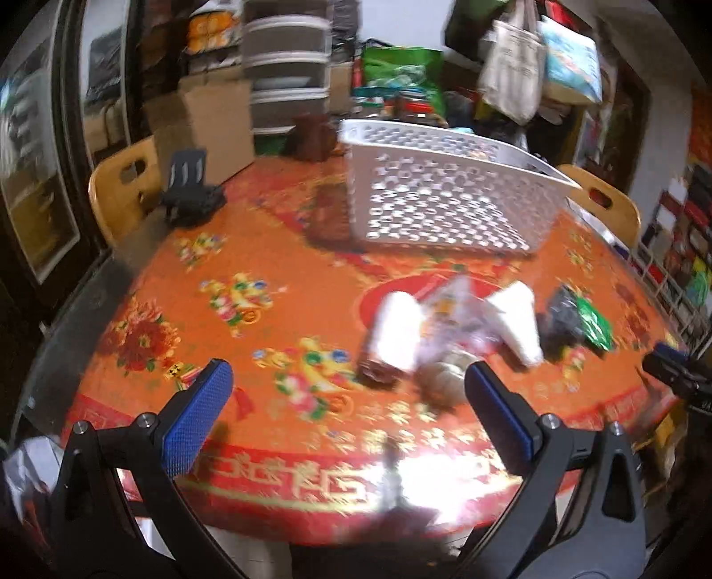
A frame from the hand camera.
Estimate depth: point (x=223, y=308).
around 26.8 cm

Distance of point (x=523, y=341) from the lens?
around 21.6 cm

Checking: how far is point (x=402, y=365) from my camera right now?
around 19.6 cm

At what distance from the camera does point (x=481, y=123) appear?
around 110.0 cm

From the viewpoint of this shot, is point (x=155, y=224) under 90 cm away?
yes

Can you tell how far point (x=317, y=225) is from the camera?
around 40.3 cm

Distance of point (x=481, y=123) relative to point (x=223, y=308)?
around 143.0 cm

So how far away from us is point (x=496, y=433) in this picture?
around 7.4 cm

